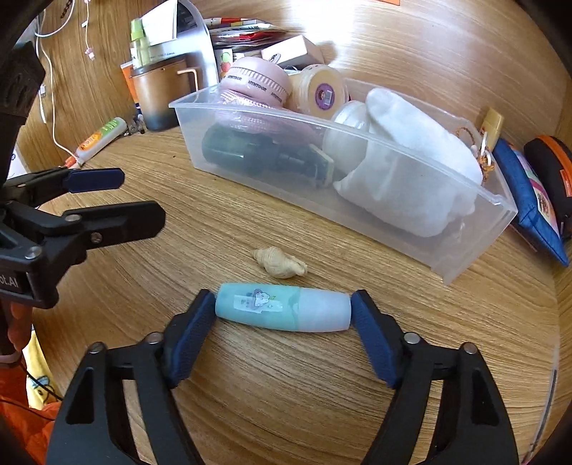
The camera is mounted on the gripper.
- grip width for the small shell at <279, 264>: 0.015 m
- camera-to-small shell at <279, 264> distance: 0.123 m
